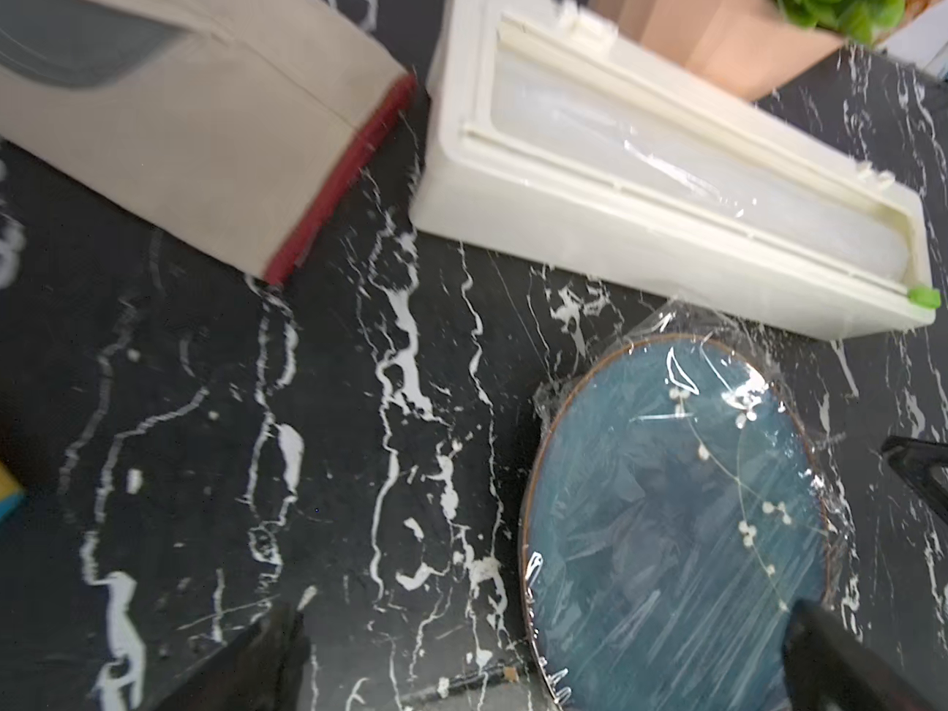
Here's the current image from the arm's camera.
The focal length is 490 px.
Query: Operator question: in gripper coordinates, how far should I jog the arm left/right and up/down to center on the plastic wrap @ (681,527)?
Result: It's 3.0 inches right and 4.7 inches down in the gripper's frame.
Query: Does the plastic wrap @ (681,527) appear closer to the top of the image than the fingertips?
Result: Yes.
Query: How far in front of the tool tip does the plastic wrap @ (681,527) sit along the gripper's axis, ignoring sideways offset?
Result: That'd be 5.6 inches.
